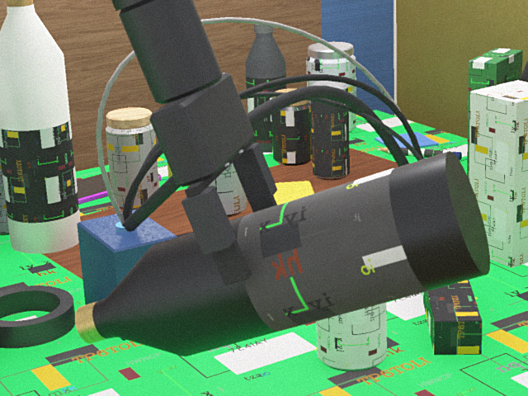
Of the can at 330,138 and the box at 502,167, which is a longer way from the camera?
the can

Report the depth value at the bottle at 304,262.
approx. 0.77 m

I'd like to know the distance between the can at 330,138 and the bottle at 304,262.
approx. 0.82 m

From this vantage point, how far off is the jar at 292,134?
approx. 1.65 m

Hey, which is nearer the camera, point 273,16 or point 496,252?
point 496,252

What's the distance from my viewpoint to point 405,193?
approx. 0.75 m

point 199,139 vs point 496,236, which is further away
point 496,236

